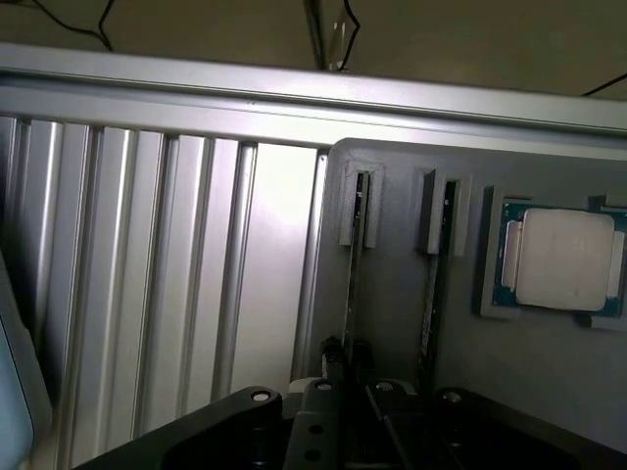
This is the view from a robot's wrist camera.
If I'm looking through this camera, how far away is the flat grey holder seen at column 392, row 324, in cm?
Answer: Approx. 18.1 centimeters
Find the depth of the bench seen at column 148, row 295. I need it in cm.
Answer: Approx. 19.6 centimeters
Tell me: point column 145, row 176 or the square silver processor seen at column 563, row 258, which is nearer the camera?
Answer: The square silver processor seen at column 563, row 258
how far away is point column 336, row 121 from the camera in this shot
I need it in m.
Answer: Approx. 0.188 meters
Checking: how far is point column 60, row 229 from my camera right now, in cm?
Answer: Approx. 19.7 centimeters
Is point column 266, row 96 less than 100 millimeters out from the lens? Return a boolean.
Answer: False
